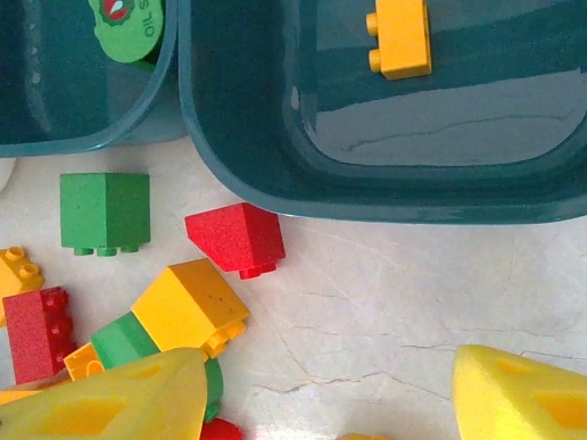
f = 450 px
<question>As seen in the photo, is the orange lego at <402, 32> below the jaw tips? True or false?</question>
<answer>false</answer>
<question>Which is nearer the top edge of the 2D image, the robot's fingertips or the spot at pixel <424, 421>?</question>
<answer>the robot's fingertips</answer>
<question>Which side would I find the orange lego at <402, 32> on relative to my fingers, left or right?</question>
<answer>right</answer>
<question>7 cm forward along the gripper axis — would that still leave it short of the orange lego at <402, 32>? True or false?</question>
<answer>true</answer>
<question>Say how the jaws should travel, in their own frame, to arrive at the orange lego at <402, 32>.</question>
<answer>right 3.1 cm / up 5.4 cm / forward 12.6 cm</answer>
